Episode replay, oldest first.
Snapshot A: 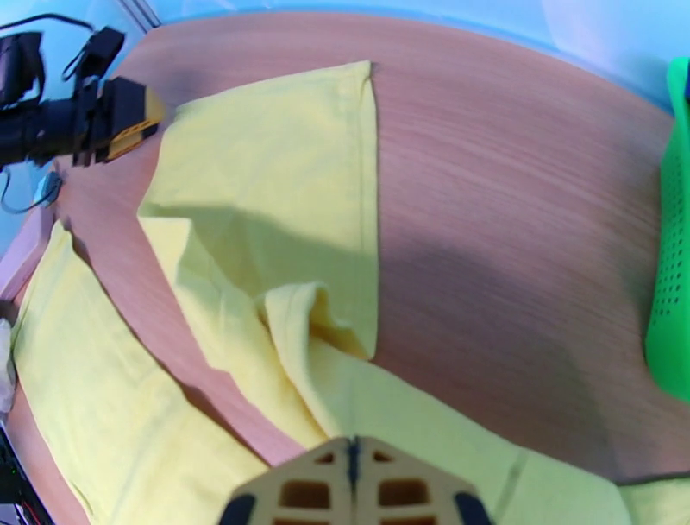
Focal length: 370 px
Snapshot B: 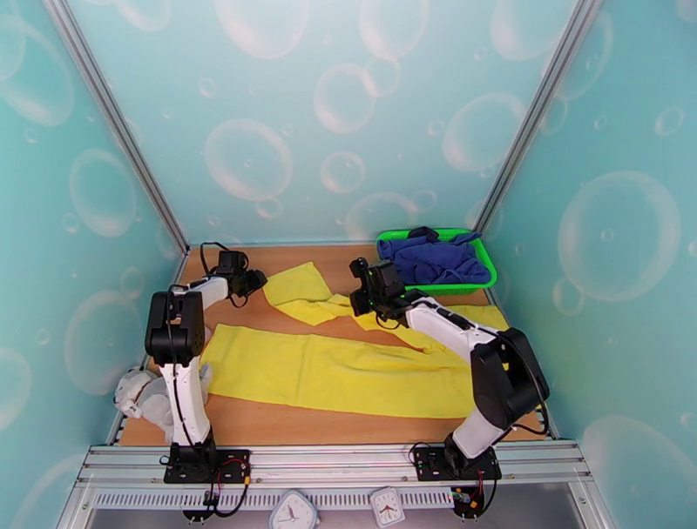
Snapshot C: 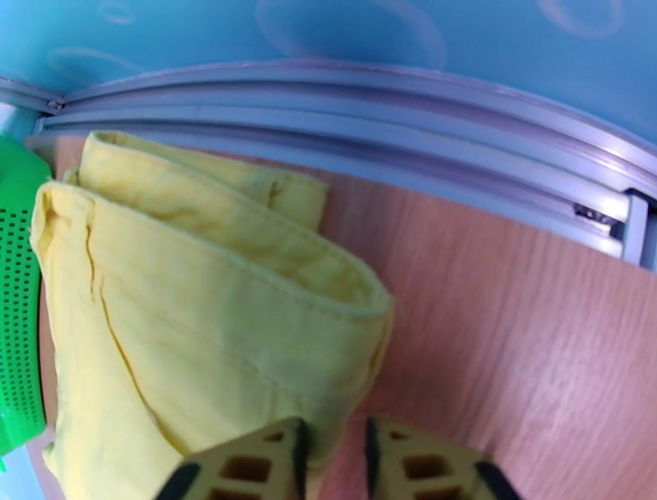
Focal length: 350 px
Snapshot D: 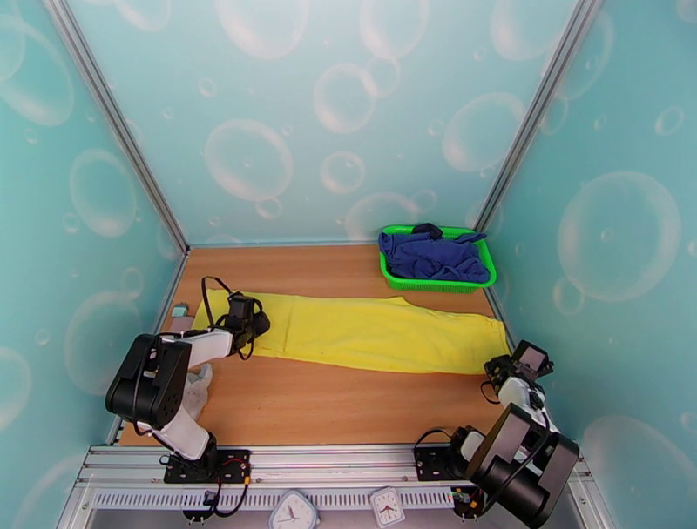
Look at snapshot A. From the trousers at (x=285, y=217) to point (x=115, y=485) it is 11 inches.
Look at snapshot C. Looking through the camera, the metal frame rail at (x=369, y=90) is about 6 inches away.
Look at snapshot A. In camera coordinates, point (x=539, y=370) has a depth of 8 inches.
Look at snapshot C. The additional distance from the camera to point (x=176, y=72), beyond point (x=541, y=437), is 6 inches.
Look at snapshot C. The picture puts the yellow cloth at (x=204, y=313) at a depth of 4 inches.
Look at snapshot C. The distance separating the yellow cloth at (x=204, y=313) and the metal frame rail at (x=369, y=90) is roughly 5 inches.
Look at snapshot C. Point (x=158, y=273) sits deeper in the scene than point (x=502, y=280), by 1 inch.
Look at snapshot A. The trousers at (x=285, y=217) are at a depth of 10 inches.
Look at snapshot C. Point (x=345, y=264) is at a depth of 4 inches.
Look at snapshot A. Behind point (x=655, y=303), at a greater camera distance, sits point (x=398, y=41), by 5 inches.
